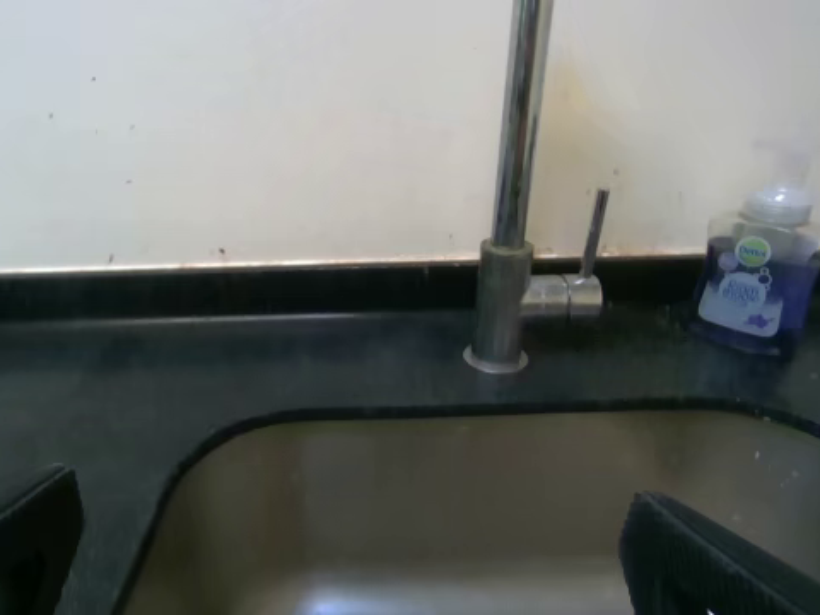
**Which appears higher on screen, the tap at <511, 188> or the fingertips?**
the tap at <511, 188>

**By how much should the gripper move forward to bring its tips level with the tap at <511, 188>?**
approximately 26.0 cm

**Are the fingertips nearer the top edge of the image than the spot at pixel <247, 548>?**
yes

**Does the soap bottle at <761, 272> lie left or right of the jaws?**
right

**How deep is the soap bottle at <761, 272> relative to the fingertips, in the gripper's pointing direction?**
approximately 26.6 cm

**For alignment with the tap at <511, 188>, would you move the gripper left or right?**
right

